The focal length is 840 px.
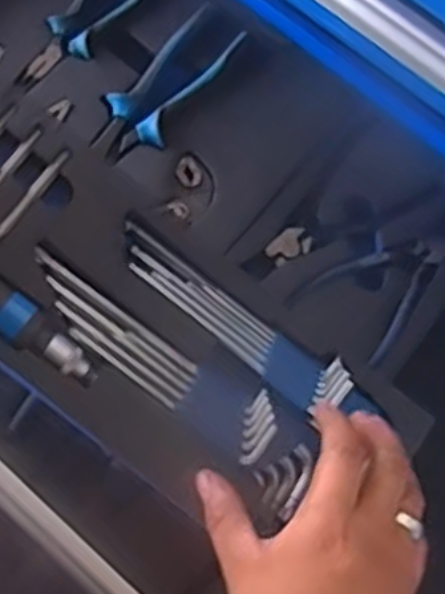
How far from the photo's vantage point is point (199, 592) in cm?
57.5

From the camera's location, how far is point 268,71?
0.647 metres

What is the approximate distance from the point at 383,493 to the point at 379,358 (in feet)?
0.518

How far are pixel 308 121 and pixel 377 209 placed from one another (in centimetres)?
8.5

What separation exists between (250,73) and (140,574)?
36.7 cm

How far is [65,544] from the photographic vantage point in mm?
552

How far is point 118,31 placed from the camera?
643 millimetres

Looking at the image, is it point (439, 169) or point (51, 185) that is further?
point (439, 169)

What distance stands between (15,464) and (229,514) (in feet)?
0.589

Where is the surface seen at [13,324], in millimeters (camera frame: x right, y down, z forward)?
(-127, 16, 515)

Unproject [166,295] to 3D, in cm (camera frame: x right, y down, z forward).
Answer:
(-3.7, -0.2, 55.4)

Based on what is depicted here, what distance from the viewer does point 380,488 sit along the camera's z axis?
0.472 metres

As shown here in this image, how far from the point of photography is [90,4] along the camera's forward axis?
2.133 feet

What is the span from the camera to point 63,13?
0.647 meters

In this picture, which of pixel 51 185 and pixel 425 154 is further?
pixel 425 154

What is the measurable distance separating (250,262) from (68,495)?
0.205 meters

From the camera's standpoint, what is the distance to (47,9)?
649mm

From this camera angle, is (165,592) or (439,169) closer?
(165,592)

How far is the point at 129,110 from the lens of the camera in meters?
0.634

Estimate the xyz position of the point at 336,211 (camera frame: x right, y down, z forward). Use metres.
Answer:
(0.086, -0.065, 0.643)

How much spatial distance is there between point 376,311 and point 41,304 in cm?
24.4
